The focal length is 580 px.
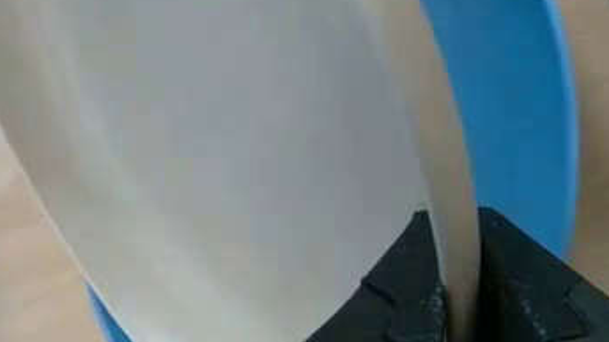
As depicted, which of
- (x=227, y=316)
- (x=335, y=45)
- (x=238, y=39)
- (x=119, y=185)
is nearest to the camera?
(x=335, y=45)

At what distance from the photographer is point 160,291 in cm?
19.4

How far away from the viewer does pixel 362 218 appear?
12.6cm

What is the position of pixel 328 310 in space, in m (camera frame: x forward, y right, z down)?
(0.148, 0.007, 0.035)

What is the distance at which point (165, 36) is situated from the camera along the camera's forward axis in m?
0.162

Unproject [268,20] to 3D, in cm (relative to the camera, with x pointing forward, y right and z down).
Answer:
(12.4, -0.7, -3.2)

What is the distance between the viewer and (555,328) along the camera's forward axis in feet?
0.199

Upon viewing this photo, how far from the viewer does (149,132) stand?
186 millimetres

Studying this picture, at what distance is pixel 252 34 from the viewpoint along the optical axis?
131 mm

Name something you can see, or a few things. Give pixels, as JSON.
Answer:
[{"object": "blue plate", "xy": [524, 84]}]

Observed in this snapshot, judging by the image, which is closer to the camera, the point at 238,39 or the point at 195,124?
the point at 238,39

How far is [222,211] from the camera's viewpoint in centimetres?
17.3

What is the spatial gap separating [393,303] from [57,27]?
164mm

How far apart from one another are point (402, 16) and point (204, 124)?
0.099 m

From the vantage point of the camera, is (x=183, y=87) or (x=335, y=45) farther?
(x=183, y=87)

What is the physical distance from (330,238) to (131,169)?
0.086 m

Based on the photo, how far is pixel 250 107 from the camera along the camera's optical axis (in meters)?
0.145
